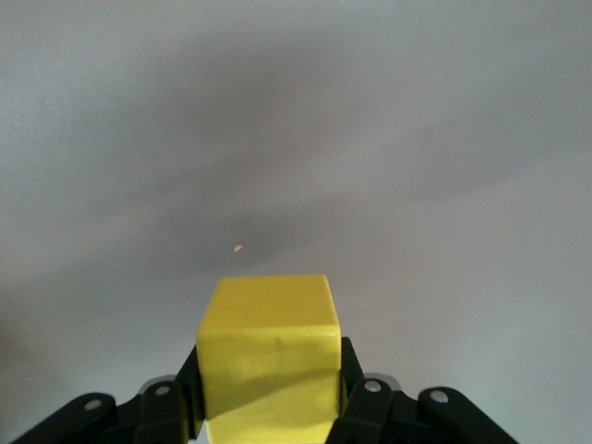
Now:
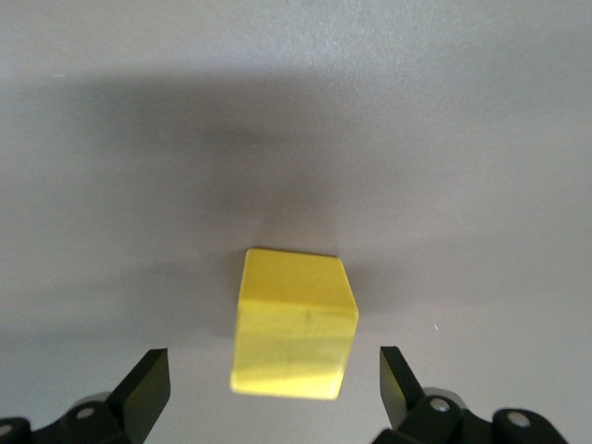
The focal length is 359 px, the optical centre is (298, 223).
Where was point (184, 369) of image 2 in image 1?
[435, 210]
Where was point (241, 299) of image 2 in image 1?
moved
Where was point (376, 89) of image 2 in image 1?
out of view
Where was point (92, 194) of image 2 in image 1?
[369, 85]
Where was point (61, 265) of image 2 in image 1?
[348, 146]
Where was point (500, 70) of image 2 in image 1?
out of view
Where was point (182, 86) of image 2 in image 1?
out of view
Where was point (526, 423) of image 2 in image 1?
on the gripper
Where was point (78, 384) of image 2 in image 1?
[359, 238]
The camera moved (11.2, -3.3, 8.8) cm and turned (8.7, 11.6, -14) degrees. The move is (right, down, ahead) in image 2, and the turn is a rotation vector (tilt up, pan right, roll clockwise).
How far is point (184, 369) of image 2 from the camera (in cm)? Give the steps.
Same point in image 1: (435, 210)
Lens distortion: small
With the camera's turn undone = (435, 210) rotated by (-8.7, -11.6, 14) degrees = (351, 287)
Shift in x = 351 − 184 = 167 px
Pixels from centre = 351 − 298 = 53 px
Depth = (focal length × move right − pixels from centre × move ahead) ÷ shift = (359 × 11.2 − 53 × 8.8) ÷ 167 = (4020.8 − 466.4) ÷ 167 = 3554.4 ÷ 167 = 21.3 cm
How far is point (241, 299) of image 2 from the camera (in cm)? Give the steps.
Same point in image 1: it moved, so can't triangulate
Depth ≈ 14.1 cm
